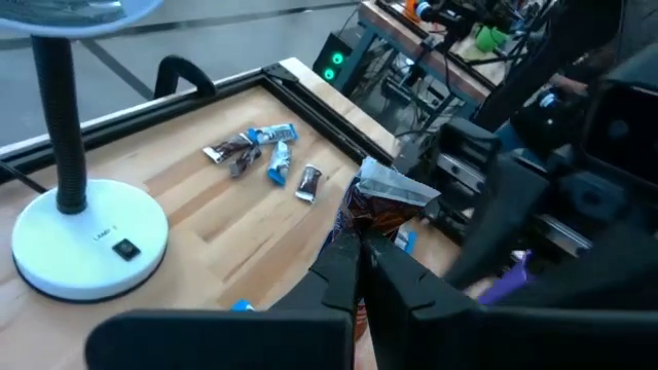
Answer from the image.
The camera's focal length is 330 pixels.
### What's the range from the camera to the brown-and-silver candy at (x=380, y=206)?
102mm

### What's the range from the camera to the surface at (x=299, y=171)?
556mm

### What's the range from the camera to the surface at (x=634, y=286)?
128mm

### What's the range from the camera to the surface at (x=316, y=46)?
3072mm

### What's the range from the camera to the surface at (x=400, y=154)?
667mm

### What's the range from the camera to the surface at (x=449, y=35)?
1518mm

